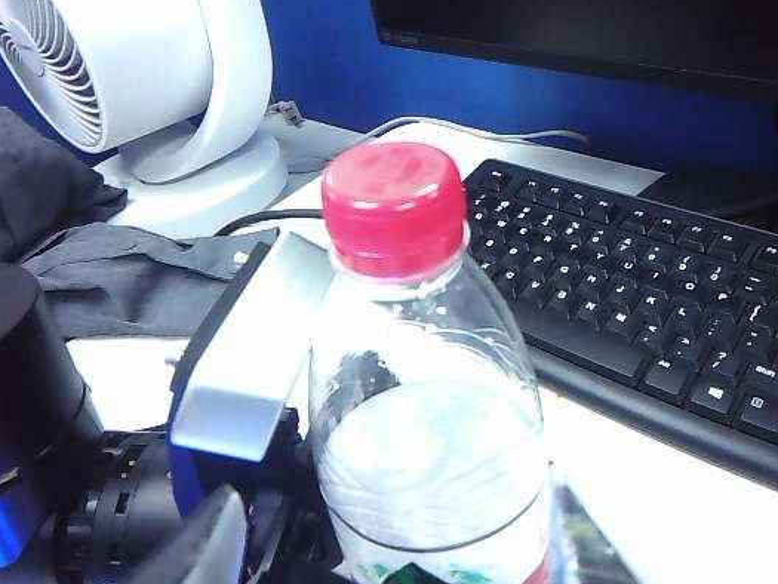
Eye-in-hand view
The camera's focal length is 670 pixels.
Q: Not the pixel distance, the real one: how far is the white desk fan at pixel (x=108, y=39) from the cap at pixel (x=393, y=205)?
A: 420 millimeters
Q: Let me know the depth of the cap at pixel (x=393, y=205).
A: 155 millimeters
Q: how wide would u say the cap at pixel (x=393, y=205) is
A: 35 millimeters
